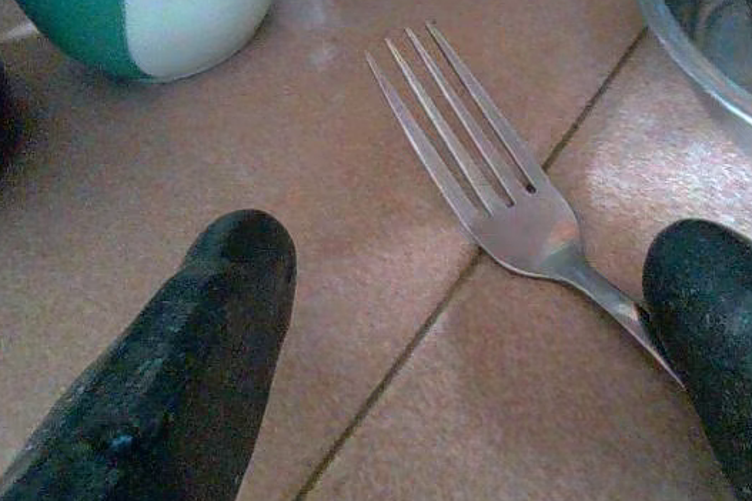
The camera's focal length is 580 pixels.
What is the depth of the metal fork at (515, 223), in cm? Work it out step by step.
Actual span ≈ 2.2 cm
Opposite edges: (482, 248), (559, 192)
Span in the image = √((559 − 482)² + (248 − 192)²) = 95 px
Distance = focal length × actual span / span in the image = 580 × 2.2 / 95 = 13.4 cm
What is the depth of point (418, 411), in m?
0.105
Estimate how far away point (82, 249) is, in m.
0.143
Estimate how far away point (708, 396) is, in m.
0.080
